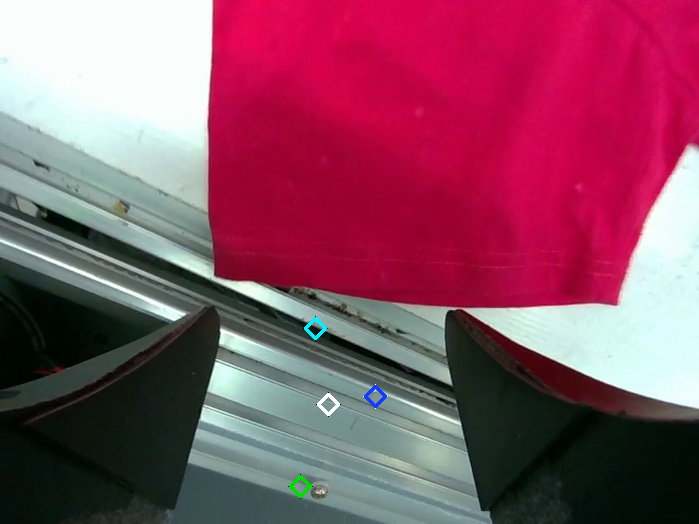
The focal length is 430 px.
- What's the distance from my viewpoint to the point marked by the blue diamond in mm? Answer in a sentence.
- The range from the camera to the point marked by the blue diamond is 231 millimeters.
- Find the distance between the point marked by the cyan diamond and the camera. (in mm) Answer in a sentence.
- The point marked by the cyan diamond lies at roughly 220 millimeters from the camera.
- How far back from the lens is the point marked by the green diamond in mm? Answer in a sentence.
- Along the camera's viewing axis, the point marked by the green diamond is 251 millimeters out.
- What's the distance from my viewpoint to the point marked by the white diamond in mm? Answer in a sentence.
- The distance from the camera to the point marked by the white diamond is 230 millimeters.
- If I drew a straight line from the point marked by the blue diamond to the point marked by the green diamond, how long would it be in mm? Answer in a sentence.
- The segment joining the point marked by the blue diamond and the point marked by the green diamond has a length of 75 millimeters.
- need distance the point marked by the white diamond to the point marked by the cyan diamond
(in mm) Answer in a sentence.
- The point marked by the white diamond and the point marked by the cyan diamond are 44 millimeters apart.
